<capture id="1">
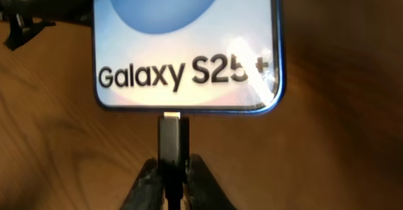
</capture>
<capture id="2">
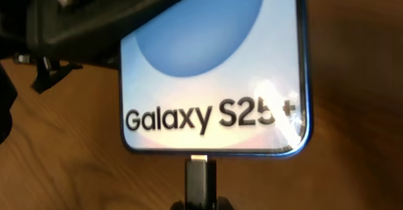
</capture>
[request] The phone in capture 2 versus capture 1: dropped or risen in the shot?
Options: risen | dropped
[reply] dropped
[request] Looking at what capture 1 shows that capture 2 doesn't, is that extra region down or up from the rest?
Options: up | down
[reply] down
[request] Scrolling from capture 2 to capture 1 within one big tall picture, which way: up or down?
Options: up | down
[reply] down
